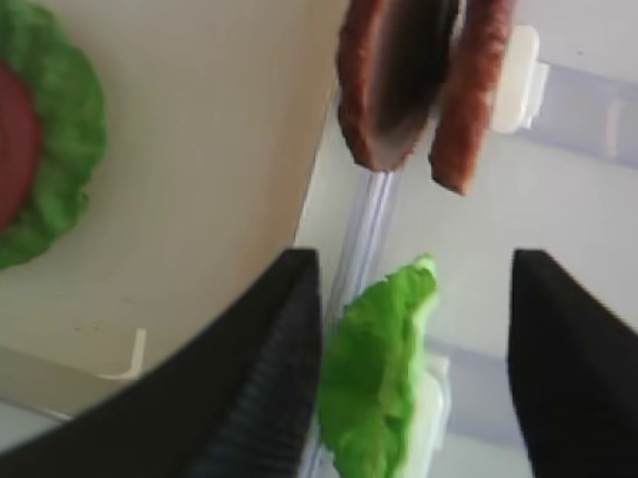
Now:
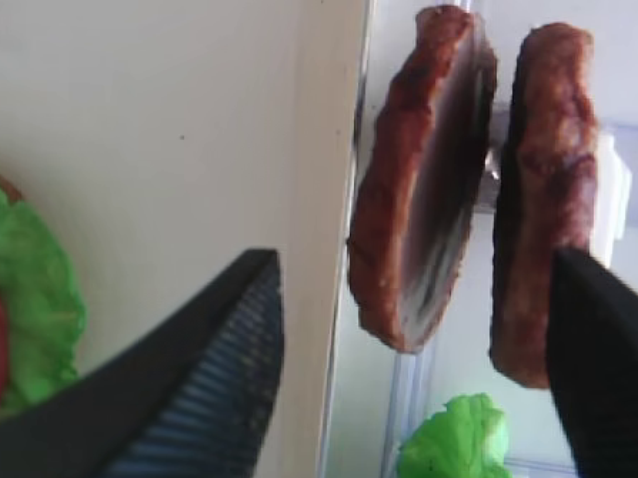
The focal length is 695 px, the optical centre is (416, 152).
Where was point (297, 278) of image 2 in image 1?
[281, 156]
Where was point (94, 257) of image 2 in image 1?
[119, 117]
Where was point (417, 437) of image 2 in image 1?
[360, 300]
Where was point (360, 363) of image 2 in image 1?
[320, 235]
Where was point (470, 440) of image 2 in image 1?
[402, 295]
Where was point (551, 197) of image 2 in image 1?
[483, 2]
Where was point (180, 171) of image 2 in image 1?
[204, 56]
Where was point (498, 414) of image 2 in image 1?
[428, 253]
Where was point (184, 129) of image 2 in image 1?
[214, 23]
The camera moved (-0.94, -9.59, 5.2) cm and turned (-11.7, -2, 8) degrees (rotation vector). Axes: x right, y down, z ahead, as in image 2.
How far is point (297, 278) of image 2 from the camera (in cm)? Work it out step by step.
In image 1: (281, 156)
Lens distortion: small
Corrected for the turn = (281, 156) rotated by (11.7, 2, -8) degrees = (296, 31)
Disparity in y = 31 − 278 = -247 px
Pixels from centre = 31 − 152 = -121 px
Depth = (focal length × move down − pixels from centre × move ahead) ÷ disparity = (695 × (-9.59) − (-121) × 5.2) ÷ (-247) = (-6665.05 − (-629.2)) ÷ (-247) = -6035.85 ÷ (-247) = 24.4 cm
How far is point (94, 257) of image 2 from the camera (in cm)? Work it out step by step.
In image 1: (119, 117)
Lens distortion: small
Corrected for the turn = (119, 117) rotated by (11.7, 2, -8) degrees = (128, 14)
Disparity in y = 14 − 257 = -243 px
Pixels from centre = 14 − 152 = -138 px
Depth = (focal length × move down − pixels from centre × move ahead) ÷ disparity = (695 × (-9.59) − (-138) × 5.2) ÷ (-243) = (-6665.05 − (-717.6)) ÷ (-243) = -5947.45 ÷ (-243) = 24.5 cm
